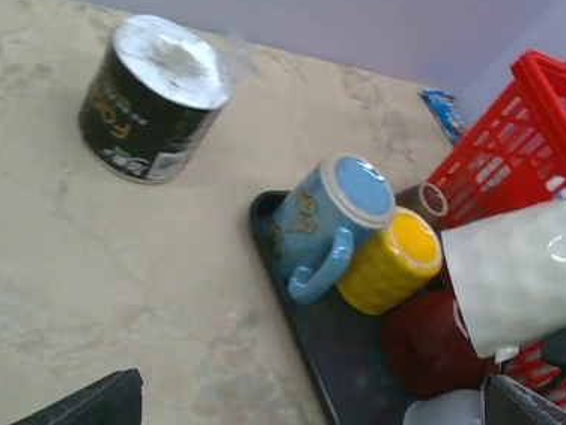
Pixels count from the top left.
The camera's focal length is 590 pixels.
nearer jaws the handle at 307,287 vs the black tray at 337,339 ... handle
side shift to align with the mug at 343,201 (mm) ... right by 12
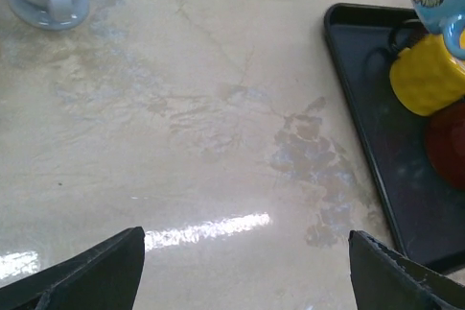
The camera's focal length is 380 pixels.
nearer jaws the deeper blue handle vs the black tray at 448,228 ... deeper blue handle
